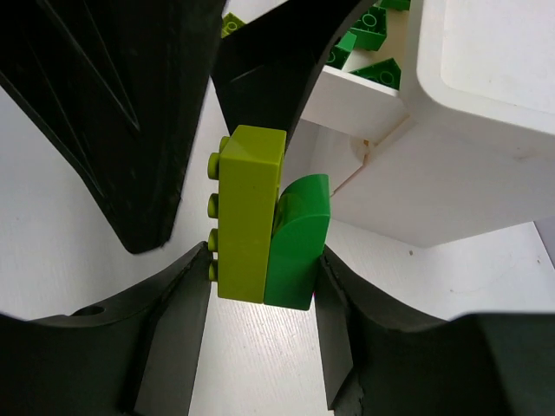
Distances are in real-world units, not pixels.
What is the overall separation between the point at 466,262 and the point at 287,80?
0.42 metres

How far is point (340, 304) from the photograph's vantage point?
8.5 centimetres

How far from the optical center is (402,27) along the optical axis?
319 millimetres

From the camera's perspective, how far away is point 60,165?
1.272ft

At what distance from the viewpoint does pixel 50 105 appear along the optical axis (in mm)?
85

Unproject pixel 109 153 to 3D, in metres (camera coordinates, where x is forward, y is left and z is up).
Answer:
(0.088, 0.044, 0.016)

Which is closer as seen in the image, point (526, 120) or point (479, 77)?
point (526, 120)

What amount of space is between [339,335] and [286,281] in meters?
0.05

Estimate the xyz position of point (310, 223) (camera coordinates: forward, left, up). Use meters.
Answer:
(0.116, -0.011, -0.003)

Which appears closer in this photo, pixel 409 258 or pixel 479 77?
pixel 479 77

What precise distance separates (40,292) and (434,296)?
18.20 inches

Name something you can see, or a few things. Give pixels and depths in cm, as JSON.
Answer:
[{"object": "white chest", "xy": [468, 130], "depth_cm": 21.3}, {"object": "open drawer", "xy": [355, 91], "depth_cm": 23.1}, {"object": "dark green brick", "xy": [299, 238], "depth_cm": 12.0}, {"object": "lime brick", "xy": [250, 212], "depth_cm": 11.4}]

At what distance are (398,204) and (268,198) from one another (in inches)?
10.35

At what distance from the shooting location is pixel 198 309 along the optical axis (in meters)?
0.12

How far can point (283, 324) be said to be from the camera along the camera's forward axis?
39.3 centimetres

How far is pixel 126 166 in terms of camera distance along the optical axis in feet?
0.29

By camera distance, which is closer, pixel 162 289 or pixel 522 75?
pixel 162 289

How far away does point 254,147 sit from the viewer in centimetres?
11.2
